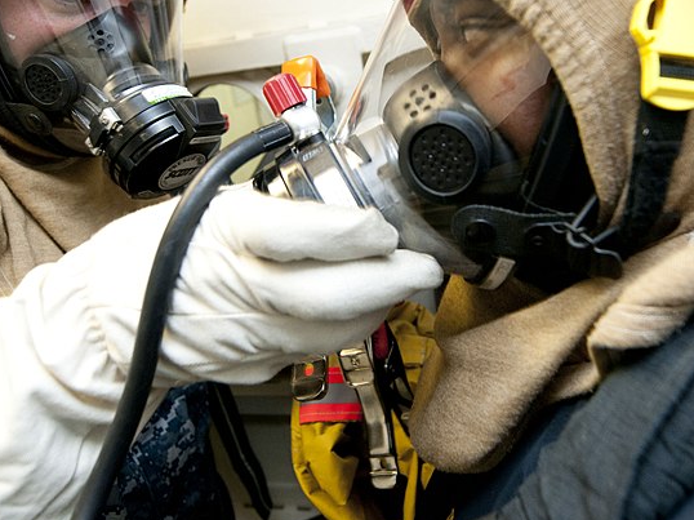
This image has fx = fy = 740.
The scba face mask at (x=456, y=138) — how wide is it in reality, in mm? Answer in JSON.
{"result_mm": 147}

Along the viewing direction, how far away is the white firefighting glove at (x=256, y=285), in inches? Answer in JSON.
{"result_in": 13.6}

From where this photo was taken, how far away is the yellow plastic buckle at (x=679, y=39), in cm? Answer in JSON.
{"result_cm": 30.6}

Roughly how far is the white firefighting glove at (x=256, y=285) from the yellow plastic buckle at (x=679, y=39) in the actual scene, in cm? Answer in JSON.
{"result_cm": 21.5}

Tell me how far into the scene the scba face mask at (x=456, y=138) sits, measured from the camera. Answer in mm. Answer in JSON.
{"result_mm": 358}

